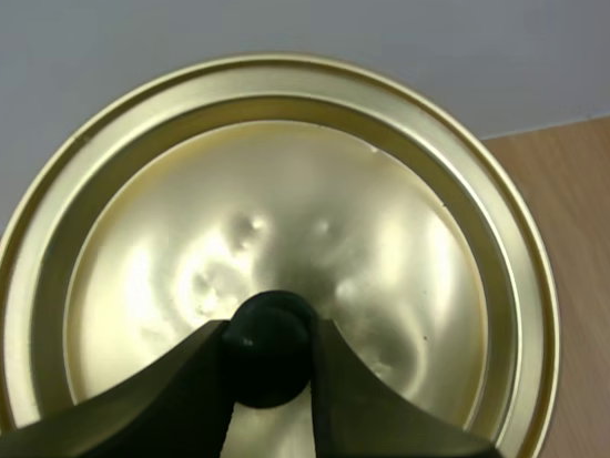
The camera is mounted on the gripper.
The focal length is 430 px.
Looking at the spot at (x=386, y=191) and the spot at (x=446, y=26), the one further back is the spot at (x=446, y=26).
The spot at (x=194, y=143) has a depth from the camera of six inches.
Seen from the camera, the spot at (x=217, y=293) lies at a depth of six inches.
